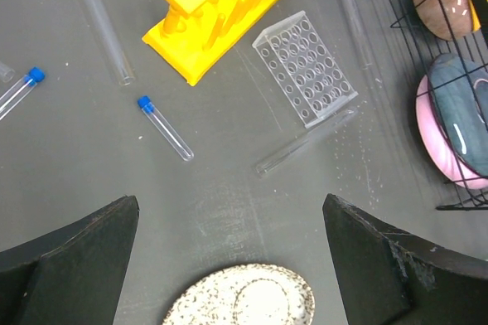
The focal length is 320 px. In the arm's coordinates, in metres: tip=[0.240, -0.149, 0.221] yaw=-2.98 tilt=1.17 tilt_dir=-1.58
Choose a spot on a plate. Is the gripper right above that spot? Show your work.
Plate: at (248, 312)
Where the gripper would land: (158, 230)
Error right in the picture ≈ 0.100 m
Error up in the picture ≈ -0.085 m
Picture right, in the arm's axes = (cos(yaw), sin(yaw)) = (cos(-2.98), sin(-2.98)) = (-0.987, -0.161)
Picture up, in the arm's axes = (-sin(yaw), cos(yaw)) = (0.161, -0.987)
Move = error right × picture right + error up × picture up = 0.100 × (-0.987, -0.161) + (-0.085) × (0.161, -0.987) = (-0.112, 0.068) m
Goal = tip + move = (0.240, -0.149) + (-0.112, 0.068) = (0.128, -0.081) m
Distance to move = √((-0.112)² + 0.068²) = 0.131 m
Lined up (within 0.02 m)? 0.131 ≥ 0.02, so no
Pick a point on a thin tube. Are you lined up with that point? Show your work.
Thin tube: at (120, 66)
Where the gripper would land: (158, 230)
Error right in the picture ≈ -0.053 m
Error up in the picture ≈ 0.173 m
Picture right, in the arm's axes = (cos(yaw), sin(yaw)) = (cos(-2.98), sin(-2.98)) = (-0.987, -0.161)
Picture up, in the arm's axes = (-sin(yaw), cos(yaw)) = (0.161, -0.987)
Move = error right × picture right + error up × picture up = -0.053 × (-0.987, -0.161) + 0.173 × (0.161, -0.987) = (0.080, -0.162) m
Goal = tip + move = (0.240, -0.149) + (0.080, -0.162) = (0.320, -0.311) m
Distance to move = √(0.080² + (-0.162)²) = 0.181 m
Lined up (within 0.02 m)? 0.181 ≥ 0.02, so no
